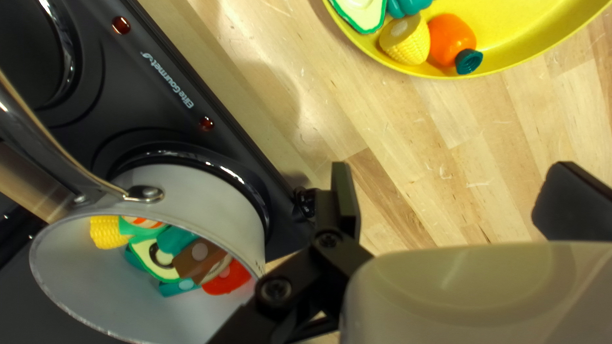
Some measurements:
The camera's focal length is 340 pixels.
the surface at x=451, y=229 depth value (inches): 17.1
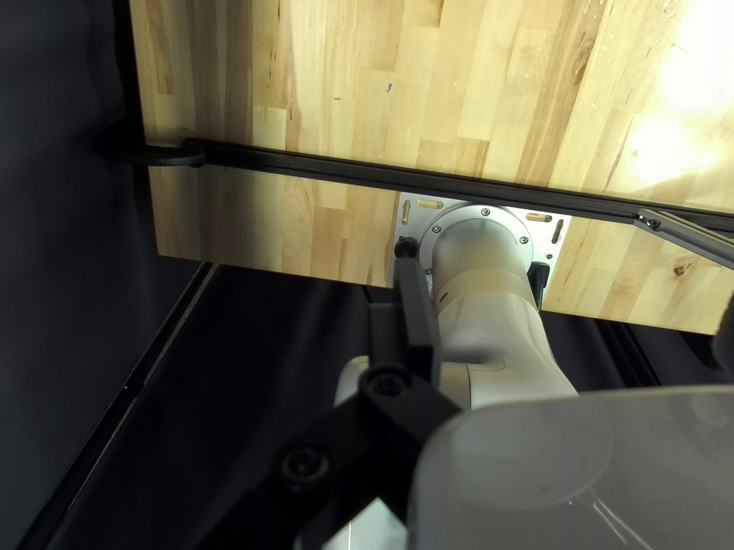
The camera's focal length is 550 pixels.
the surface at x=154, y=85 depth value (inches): 22.0
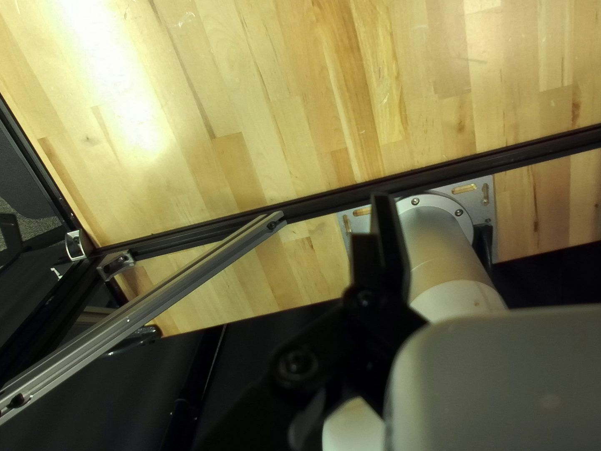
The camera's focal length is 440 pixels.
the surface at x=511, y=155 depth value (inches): 18.7
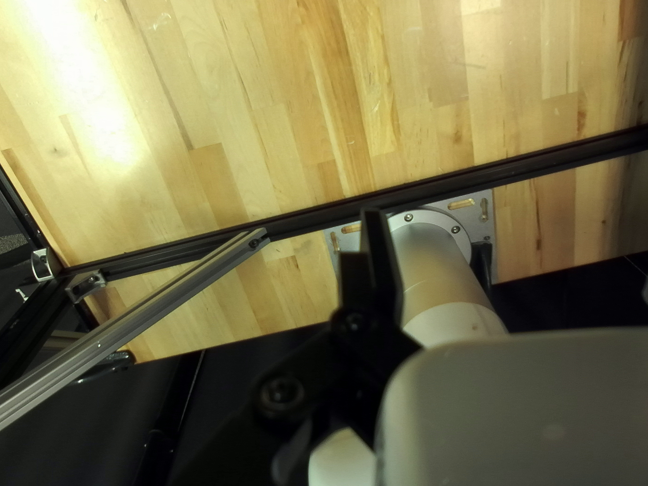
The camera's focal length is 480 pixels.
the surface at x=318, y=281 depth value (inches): 22.1
